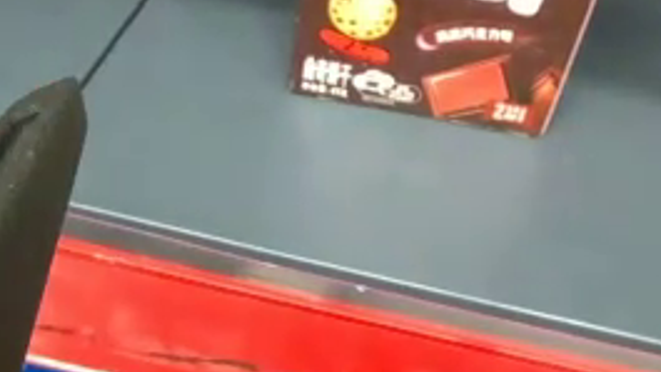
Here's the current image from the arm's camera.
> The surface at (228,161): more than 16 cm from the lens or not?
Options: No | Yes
Yes
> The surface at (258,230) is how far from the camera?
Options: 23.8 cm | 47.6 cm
23.8 cm
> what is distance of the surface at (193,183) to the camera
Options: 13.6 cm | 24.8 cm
24.8 cm
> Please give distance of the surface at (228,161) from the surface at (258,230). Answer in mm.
30 mm
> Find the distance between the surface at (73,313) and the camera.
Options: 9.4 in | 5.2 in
9.4 in
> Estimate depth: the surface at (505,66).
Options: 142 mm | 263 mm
263 mm
